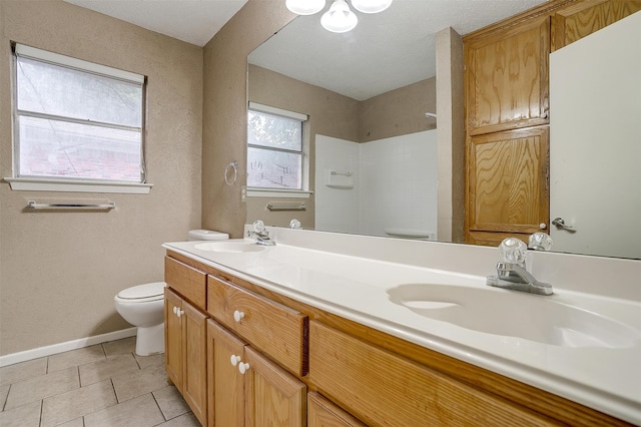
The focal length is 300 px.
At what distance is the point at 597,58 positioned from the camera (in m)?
0.75

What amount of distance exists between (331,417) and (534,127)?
916mm

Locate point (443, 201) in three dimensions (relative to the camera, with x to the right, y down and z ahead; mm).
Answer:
(431, -40, 1071)

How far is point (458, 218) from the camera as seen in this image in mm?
1016

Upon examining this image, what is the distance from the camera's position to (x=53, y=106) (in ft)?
7.03

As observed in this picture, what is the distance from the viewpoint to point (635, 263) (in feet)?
2.26

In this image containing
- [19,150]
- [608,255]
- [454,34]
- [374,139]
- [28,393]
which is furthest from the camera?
[19,150]

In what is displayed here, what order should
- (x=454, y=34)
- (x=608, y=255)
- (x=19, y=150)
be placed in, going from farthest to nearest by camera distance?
(x=19, y=150), (x=454, y=34), (x=608, y=255)

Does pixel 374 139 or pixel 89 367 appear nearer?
pixel 374 139

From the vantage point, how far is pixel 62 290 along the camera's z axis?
7.09 ft

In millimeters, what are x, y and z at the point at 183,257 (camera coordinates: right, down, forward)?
(-673, 214, 1501)

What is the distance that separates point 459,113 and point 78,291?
2680 mm

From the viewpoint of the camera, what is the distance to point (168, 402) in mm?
1620

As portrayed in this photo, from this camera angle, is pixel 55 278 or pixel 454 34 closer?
pixel 454 34

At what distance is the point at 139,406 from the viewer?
1582mm

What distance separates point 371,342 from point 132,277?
244 centimetres

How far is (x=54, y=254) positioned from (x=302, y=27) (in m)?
2.23

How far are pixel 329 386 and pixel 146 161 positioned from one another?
7.95ft

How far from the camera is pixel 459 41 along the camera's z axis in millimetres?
1005

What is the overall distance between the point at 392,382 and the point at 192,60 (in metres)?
2.99

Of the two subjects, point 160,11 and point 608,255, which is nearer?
point 608,255

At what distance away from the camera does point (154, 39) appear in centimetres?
248

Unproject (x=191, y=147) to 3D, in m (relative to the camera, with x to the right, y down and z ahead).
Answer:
(-1.14, -0.58, 2.69)
